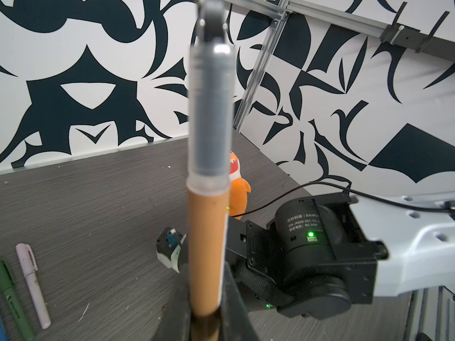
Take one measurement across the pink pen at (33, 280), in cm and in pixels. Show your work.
True size ≈ 13.4 cm
Opposite edges: (22, 243), (47, 328)
Apparent size = sqrt((47 - 22)^2 + (328 - 243)^2) = 89 px
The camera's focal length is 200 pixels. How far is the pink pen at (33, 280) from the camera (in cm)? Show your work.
Distance = focal length * true size / apparent size = 200 * 13.4 / 89 = 30.1 cm
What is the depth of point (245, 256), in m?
0.179
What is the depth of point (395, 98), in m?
0.526
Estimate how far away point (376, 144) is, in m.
0.575
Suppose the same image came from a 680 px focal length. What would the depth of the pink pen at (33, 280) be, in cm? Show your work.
Distance = focal length * true size / apparent size = 680 * 13.4 / 89 = 102.4 cm
